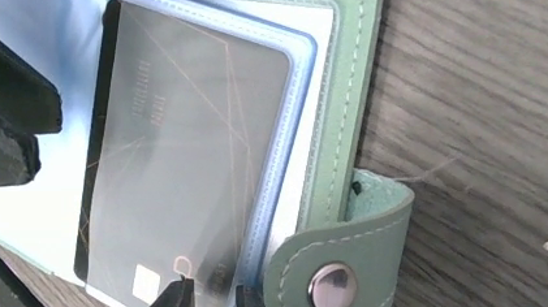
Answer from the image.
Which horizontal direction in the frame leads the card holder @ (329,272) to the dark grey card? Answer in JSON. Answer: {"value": "left"}
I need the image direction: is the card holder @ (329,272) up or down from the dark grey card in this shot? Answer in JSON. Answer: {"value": "down"}
